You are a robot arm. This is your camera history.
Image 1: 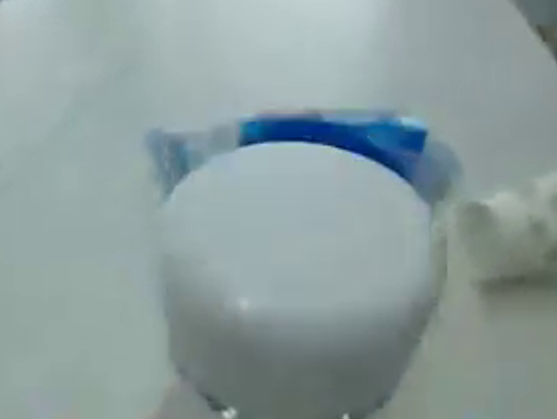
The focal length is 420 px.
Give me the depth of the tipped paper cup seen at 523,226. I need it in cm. 22.3
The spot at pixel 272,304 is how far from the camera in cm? 5.5
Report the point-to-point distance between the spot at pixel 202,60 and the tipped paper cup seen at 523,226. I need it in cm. 38.2
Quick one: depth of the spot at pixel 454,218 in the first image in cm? 30.3
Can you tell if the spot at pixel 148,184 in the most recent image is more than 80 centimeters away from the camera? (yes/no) no
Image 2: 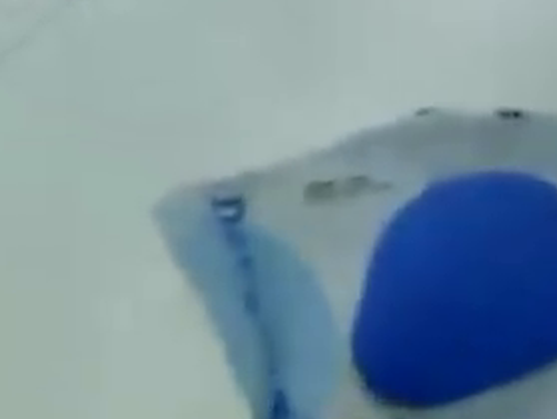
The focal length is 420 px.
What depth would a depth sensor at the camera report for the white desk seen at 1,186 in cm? 16.4
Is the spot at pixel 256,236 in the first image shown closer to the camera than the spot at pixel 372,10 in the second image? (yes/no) yes
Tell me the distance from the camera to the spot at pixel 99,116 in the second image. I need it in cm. 17.4
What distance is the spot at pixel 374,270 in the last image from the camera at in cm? 13.4
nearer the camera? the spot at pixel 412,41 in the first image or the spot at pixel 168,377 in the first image spot at pixel 168,377 in the first image
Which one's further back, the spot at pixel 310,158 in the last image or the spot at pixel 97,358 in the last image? spot at pixel 310,158 in the last image
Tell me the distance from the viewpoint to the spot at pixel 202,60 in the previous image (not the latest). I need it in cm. 46.7
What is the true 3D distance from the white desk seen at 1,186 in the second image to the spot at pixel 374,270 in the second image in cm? 16.3
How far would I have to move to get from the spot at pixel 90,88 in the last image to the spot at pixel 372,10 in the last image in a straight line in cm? 14.1
